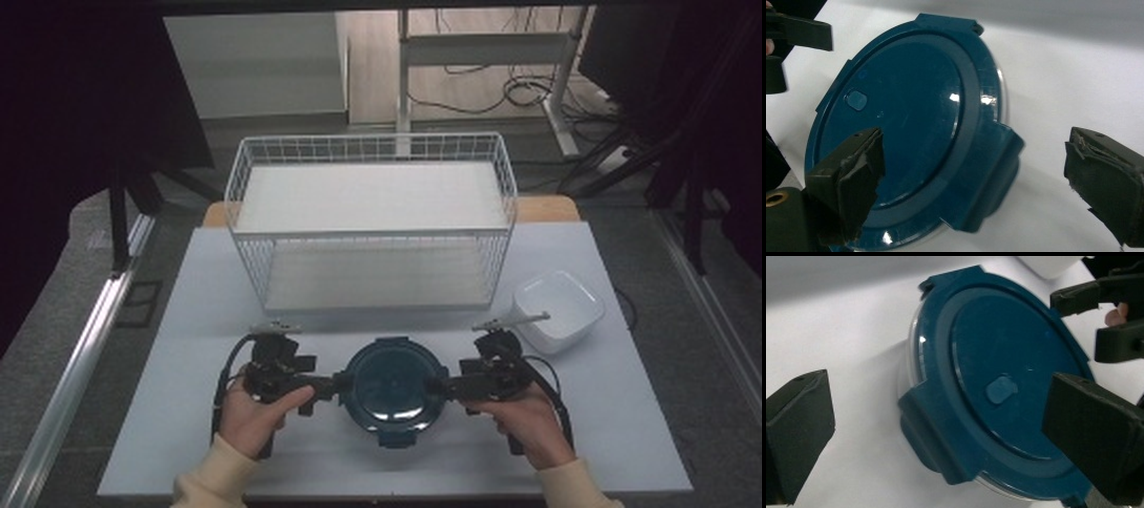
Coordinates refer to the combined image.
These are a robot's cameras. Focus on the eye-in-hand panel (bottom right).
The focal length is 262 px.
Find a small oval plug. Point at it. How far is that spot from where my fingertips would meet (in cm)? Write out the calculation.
Where the fingertips would meet: at (932, 379), depth ≈ 10.8 cm
Small oval plug: at (1001, 391), depth ≈ 13.9 cm
Ahead = object depth − fingertip depth = 13.9 − 10.8 = 3.1 cm
Right of the fingertips ≈ 3.8 cm
Down from the fingertips ≈ 0.5 cm
Total distance = √(ahead² + right² + down²) = √(3.1² + 3.8² + 0.5²) = 4.9 cm
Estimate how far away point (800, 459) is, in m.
0.079
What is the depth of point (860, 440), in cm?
16.8
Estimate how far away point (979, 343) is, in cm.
14.7
